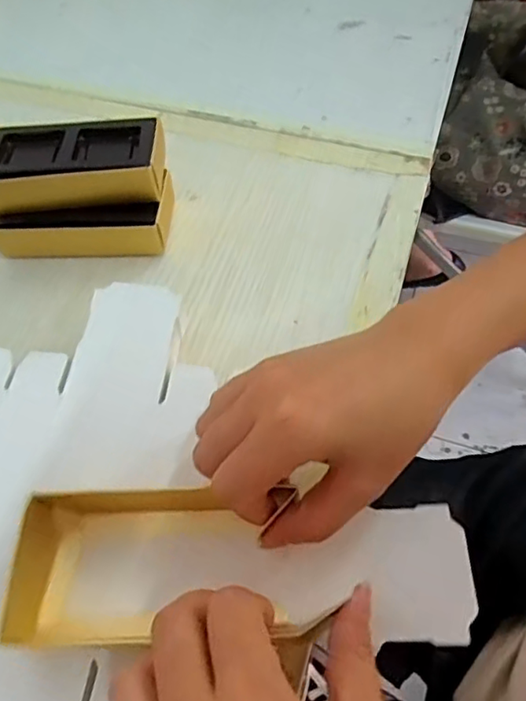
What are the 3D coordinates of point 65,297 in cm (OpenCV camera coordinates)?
(-13.3, -3.8, 39.6)

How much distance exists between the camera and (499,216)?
2.592ft

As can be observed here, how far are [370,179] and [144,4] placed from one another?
37.9cm

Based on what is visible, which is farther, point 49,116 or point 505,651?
point 49,116

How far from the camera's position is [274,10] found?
57.6 cm

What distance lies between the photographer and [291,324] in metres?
0.368

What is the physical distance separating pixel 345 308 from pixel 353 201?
0.096 meters

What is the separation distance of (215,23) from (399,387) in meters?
0.538

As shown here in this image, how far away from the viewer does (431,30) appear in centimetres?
51.7

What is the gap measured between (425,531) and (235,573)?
86 mm

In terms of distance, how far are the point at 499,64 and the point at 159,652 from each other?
0.858 m

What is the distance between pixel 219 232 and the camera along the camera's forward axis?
41.6cm

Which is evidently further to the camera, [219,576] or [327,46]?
[327,46]

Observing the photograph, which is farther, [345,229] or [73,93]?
[73,93]

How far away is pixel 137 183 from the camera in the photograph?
365mm

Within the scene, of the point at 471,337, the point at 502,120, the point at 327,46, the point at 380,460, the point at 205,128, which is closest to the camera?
the point at 380,460

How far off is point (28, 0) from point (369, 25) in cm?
38.1

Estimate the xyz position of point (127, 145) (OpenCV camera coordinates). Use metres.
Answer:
(-0.091, -0.139, 0.383)

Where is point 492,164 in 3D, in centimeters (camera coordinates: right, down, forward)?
(30.1, -24.4, 73.5)

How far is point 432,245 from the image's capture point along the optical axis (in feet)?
2.743

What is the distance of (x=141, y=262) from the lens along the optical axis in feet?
1.323

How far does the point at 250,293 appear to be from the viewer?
1.264 ft

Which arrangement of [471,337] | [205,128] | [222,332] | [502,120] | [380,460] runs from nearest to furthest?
[380,460], [471,337], [222,332], [205,128], [502,120]
